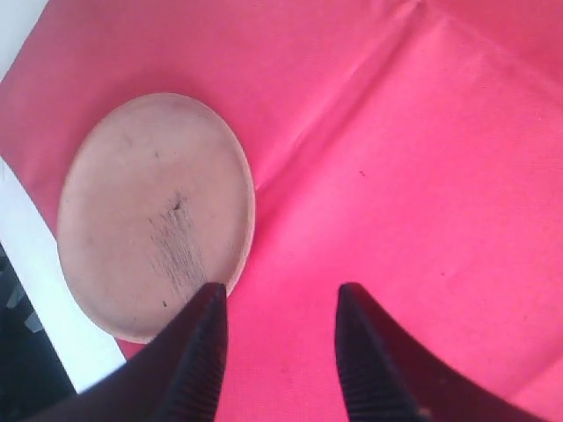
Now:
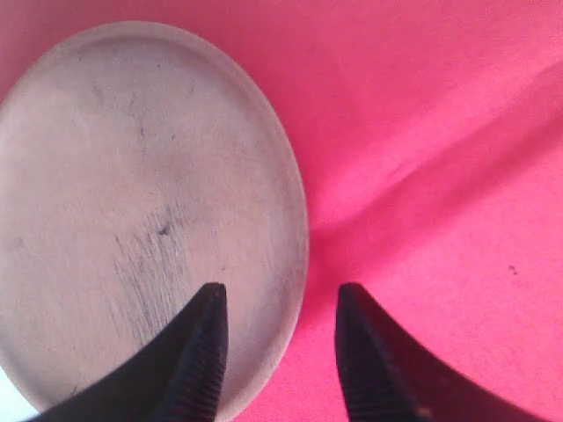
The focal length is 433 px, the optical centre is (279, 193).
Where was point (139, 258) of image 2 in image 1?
[164, 227]
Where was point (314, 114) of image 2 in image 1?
[248, 121]
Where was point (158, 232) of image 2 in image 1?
[174, 209]
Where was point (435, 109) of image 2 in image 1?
[306, 103]
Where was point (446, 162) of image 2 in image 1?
[316, 128]
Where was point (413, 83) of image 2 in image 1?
[293, 93]
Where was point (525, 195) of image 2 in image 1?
[355, 134]
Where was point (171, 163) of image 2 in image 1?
[175, 168]
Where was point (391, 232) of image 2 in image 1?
[297, 172]
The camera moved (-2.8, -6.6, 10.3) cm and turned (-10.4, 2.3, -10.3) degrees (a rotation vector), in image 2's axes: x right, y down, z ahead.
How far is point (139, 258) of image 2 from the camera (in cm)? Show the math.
In image 1: (164, 227)
Lens distortion: small
Without the rotation = (164, 227) rotated by (10.4, -2.3, 10.3) degrees = (147, 125)
Shift in y = 125 - 258 = -133 px
Pixels from centre = 125 - 193 = -68 px
Depth = (focal length · move down - pixels from centre · move ahead) / shift = (433 · (-6.6) - (-68) · 10.3) / (-133) = (-2857.8 - (-700.4)) / (-133) = -2157.4 / (-133) = 16.2 cm
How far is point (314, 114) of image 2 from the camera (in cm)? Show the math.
In image 1: (248, 121)
Lens distortion: small
Without the rotation = (248, 121) rotated by (10.4, -2.3, 10.3) degrees = (250, 30)
Shift in y = 30 - 114 = -84 px
Pixels from centre = 30 - 193 = -163 px
Depth = (focal length · move down - pixels from centre · move ahead) / shift = (433 · (-6.6) - (-163) · 10.3) / (-84) = (-2857.8 - (-1678.9)) / (-84) = -1178.9 / (-84) = 14.0 cm
